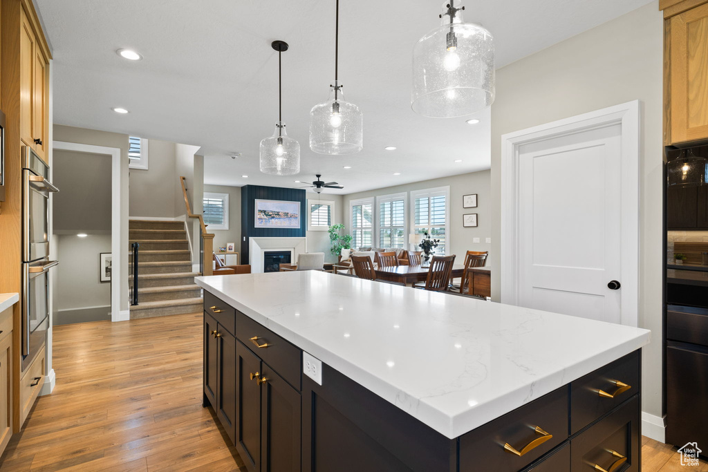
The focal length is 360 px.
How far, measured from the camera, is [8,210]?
1.93m

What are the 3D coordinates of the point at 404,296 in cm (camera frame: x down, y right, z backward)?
(31, 25, -180)

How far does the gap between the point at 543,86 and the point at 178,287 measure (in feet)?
17.6

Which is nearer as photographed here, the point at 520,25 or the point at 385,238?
the point at 520,25

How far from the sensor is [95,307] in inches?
222

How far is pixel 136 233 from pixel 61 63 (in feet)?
14.2

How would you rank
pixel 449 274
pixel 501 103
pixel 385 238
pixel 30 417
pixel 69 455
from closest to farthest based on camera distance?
1. pixel 69 455
2. pixel 30 417
3. pixel 501 103
4. pixel 449 274
5. pixel 385 238

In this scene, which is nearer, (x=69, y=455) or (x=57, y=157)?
(x=69, y=455)

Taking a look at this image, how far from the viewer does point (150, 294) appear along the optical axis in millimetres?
5312

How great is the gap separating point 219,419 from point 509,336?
1732mm

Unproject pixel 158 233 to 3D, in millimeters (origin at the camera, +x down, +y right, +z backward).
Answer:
(-40, -3792, -6910)

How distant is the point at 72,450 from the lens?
1.93 metres

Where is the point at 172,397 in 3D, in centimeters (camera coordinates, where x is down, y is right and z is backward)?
(117, -132, -258)

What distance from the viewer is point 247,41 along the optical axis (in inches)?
100

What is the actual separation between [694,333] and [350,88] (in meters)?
3.02

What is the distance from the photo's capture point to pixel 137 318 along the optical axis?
193 inches

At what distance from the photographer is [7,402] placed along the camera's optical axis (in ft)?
5.88

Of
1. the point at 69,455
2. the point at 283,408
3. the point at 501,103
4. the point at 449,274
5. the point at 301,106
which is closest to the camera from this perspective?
the point at 283,408

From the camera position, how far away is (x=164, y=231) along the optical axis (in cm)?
677

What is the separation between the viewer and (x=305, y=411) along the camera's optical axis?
1.09 metres

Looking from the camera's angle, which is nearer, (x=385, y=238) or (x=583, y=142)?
(x=583, y=142)

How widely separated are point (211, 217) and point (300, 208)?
247cm

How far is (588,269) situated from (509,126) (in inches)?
49.1
